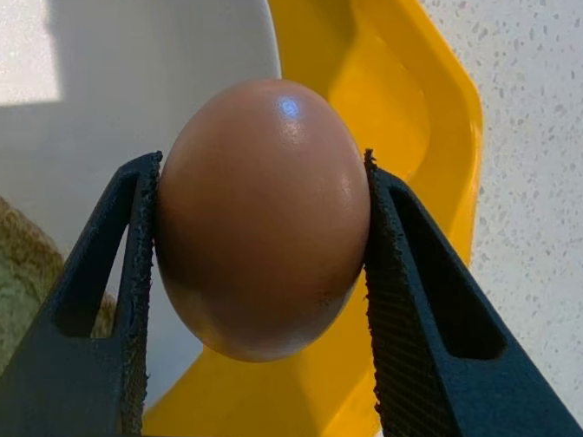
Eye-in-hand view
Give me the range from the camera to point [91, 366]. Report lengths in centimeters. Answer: 7.3 centimeters.
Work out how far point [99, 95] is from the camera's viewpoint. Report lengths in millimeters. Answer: 150 millimeters.
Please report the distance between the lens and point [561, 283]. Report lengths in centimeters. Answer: 30.2 centimeters.
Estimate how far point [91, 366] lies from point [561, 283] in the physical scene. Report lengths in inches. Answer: 11.0 inches.
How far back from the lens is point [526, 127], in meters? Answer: 0.251 meters.
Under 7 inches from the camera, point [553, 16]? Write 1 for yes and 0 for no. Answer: 0
